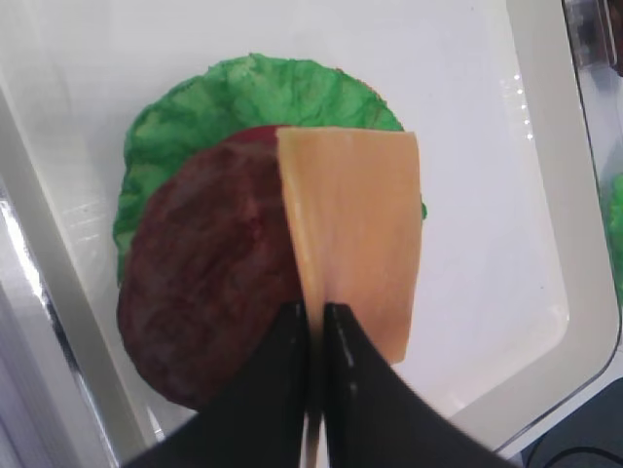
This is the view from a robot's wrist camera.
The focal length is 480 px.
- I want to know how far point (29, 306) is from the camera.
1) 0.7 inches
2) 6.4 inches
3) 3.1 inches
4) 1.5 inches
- 2)
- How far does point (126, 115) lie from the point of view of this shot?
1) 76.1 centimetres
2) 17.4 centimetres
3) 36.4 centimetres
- 2)
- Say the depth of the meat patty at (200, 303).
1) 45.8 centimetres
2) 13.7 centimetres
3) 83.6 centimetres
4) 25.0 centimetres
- 2)
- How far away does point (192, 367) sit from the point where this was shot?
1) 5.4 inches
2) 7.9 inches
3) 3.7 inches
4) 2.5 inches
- 1)
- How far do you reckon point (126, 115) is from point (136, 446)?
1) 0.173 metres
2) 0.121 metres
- 2)
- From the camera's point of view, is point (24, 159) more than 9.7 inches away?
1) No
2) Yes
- 1)
